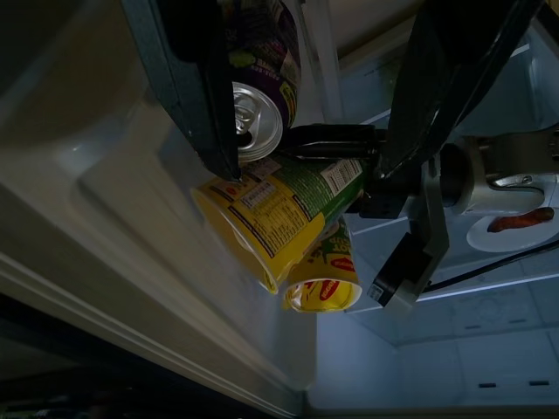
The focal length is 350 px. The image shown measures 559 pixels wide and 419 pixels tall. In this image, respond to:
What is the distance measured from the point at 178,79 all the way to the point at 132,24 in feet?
0.040

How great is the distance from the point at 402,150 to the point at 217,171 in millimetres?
53

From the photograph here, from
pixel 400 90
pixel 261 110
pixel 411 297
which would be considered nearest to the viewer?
pixel 400 90

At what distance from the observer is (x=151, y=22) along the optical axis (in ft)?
0.199

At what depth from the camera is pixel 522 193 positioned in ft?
0.789

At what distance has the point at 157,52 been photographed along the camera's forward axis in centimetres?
6.5

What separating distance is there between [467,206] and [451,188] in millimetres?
18

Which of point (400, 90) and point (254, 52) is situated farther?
point (254, 52)

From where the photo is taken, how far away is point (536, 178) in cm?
23.2

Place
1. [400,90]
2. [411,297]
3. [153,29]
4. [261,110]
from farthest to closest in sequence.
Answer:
[411,297] → [261,110] → [400,90] → [153,29]

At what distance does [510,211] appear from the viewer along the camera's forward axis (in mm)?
253

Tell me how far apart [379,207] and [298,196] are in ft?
0.249

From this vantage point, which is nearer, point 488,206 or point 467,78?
point 467,78

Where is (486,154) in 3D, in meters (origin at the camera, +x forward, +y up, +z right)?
(0.245, 0.046, 0.147)

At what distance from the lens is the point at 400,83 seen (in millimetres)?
93

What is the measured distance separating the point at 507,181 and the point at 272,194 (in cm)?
16.6

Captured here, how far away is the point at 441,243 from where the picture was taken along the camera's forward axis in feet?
0.707

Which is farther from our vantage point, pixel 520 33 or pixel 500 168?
pixel 500 168

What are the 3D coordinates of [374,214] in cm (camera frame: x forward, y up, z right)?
(25.6, 0.3, 6.9)

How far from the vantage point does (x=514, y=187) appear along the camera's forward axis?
24.2cm

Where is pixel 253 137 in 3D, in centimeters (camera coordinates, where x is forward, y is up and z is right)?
(16.3, 3.8, -1.3)

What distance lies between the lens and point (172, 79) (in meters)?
0.070

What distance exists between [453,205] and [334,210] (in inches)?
4.21
